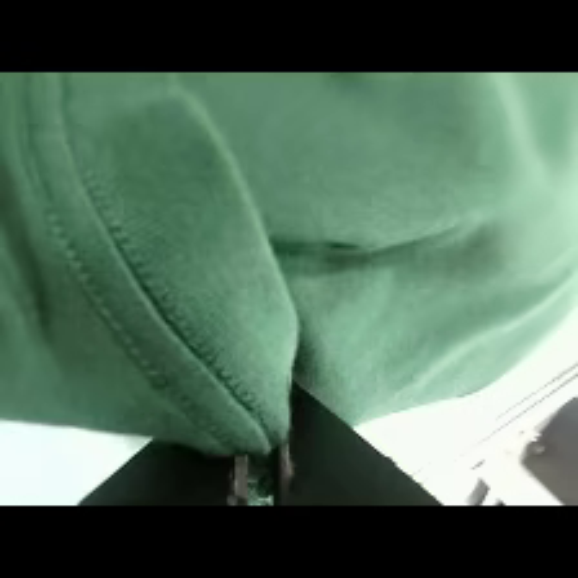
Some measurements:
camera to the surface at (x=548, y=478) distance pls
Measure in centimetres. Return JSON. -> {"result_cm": 44.0}
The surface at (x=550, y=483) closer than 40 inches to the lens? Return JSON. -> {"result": true}
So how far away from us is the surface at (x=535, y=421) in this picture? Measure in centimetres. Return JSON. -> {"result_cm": 46.9}
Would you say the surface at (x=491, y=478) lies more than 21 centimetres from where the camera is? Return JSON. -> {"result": true}
